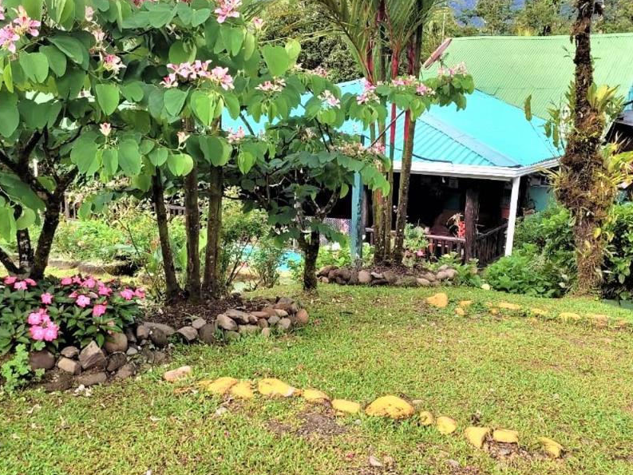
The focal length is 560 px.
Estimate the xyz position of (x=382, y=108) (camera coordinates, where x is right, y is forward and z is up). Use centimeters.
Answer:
(45, 369, 86)

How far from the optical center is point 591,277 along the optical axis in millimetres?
5903

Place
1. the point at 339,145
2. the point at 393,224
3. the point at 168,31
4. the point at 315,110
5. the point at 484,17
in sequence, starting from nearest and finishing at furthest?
1. the point at 168,31
2. the point at 315,110
3. the point at 339,145
4. the point at 393,224
5. the point at 484,17

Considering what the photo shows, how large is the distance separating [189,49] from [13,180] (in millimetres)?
1005

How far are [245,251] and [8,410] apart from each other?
13.2 feet

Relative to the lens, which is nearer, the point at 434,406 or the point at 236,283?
the point at 434,406

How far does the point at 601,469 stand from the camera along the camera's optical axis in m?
2.38

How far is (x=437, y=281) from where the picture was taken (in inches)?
252

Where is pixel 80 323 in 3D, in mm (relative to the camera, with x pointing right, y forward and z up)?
(-1301, 3248, -480)

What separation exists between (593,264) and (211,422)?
4.75 metres

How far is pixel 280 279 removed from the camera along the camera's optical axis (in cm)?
725

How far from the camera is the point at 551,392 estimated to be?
318 cm

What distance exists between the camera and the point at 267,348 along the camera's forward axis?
12.4 ft

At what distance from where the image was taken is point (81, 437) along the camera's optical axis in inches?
103

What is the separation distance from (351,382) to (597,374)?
65.7 inches

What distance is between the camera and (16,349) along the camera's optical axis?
10.2 ft

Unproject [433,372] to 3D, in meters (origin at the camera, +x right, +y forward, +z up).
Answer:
(0.74, 3.44, -0.85)

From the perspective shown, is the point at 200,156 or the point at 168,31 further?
the point at 200,156

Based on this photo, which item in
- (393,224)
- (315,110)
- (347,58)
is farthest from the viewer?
(347,58)

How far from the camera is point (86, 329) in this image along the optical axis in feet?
10.8

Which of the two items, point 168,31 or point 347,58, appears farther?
point 347,58

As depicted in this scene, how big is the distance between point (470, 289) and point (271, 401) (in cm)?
373

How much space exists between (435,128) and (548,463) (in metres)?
7.63
